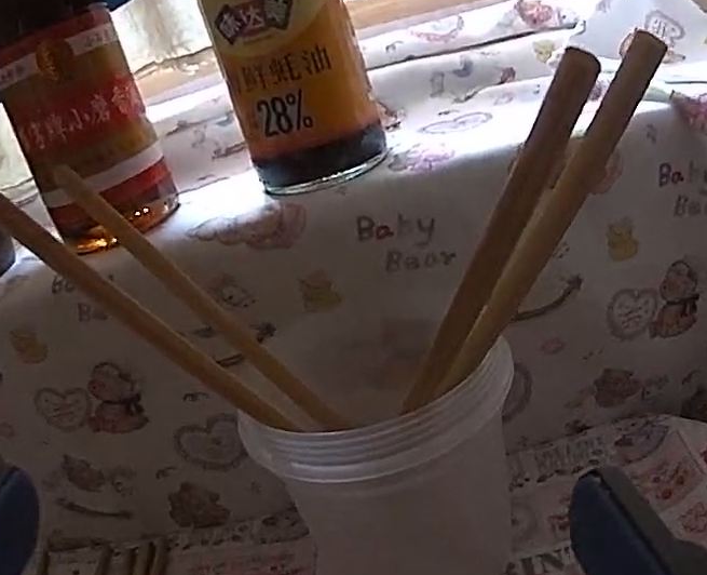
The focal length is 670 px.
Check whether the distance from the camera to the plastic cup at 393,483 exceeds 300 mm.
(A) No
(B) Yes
(A) No
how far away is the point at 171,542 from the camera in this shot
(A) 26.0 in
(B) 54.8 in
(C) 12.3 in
(C) 12.3 in
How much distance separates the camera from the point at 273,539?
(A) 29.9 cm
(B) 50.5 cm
(A) 29.9 cm
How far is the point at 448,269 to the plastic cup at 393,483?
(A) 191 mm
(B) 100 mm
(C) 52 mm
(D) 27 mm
(B) 100 mm
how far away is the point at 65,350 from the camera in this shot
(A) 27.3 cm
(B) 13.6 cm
(A) 27.3 cm
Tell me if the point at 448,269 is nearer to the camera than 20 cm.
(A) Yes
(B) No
(B) No
